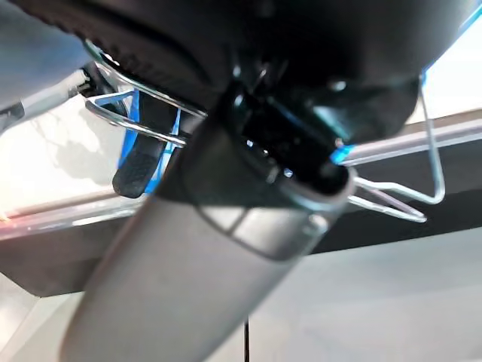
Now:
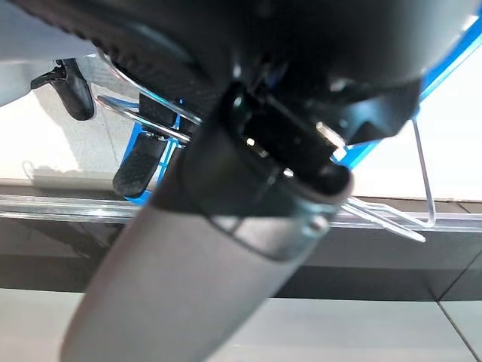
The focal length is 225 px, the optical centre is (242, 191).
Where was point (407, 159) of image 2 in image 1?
[451, 54]
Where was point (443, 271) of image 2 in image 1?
out of view
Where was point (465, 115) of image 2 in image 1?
out of view
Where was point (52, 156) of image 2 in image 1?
[100, 157]
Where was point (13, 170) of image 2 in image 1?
[74, 179]
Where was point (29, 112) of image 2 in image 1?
[71, 122]
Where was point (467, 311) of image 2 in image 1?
out of view
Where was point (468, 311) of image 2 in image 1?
out of view
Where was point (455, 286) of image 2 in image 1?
out of view
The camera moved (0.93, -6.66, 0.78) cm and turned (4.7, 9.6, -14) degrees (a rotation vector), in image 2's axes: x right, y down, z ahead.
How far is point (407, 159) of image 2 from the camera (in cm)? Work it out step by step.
In image 1: (451, 54)
Lens distortion: too large to triangulate
Estimated depth: about 57.7 cm
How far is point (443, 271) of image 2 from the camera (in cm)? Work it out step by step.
In image 1: out of view, so can't triangulate
Estimated depth: about 61.1 cm
